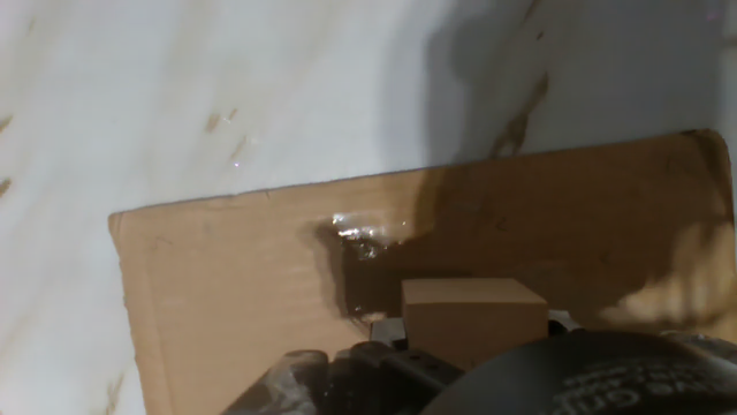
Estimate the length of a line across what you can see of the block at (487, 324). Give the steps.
Physical size: about 4.4 cm
Endpoints: (404, 324), (547, 324)
Size in the image = 547 - 404 = 143 px
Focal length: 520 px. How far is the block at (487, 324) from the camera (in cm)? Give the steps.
Depth = focal length * physical size / size in the image = 520 * 4.4 / 143 = 16.0 cm
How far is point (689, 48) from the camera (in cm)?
24.6
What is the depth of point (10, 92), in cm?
24.4
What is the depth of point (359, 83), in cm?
24.5
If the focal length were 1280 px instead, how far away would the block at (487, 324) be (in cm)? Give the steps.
Depth = focal length * physical size / size in the image = 1280 * 4.4 / 143 = 39.4 cm
